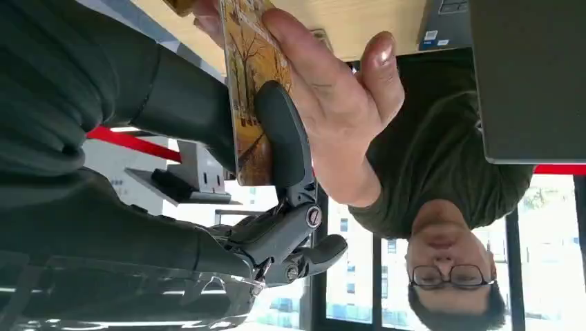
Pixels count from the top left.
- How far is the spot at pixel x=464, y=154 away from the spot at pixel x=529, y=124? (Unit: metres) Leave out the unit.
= 0.676
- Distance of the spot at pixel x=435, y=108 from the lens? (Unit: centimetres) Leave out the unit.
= 80.7
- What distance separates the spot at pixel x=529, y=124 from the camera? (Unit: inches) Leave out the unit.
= 7.4
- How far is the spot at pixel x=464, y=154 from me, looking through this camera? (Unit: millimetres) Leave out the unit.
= 792
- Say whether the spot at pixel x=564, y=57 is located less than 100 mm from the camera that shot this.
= no
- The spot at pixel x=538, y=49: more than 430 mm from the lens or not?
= no
